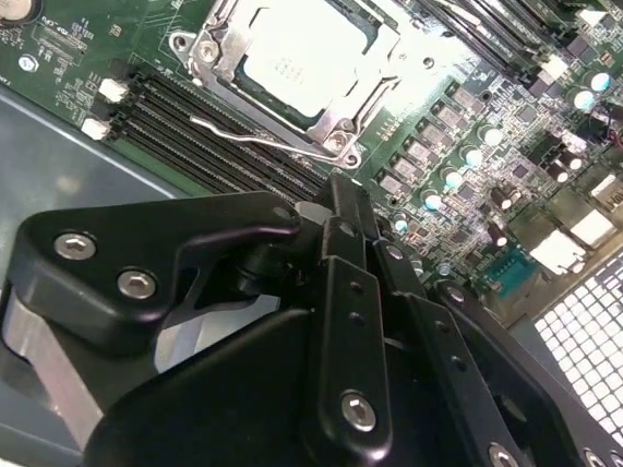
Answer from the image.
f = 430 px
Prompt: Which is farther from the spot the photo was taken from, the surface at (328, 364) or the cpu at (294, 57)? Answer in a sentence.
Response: Ranking the surface at (328, 364) and the cpu at (294, 57) by depth, the farther comes out as the cpu at (294, 57).

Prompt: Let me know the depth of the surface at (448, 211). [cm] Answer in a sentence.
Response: The z-distance from the camera to the surface at (448, 211) is 22.9cm.

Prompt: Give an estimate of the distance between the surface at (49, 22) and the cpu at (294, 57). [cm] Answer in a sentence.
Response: The 3D distance between the surface at (49, 22) and the cpu at (294, 57) comes to 10.8cm.

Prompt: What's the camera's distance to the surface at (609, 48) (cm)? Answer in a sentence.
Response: The surface at (609, 48) has a depth from the camera of 18.8cm.

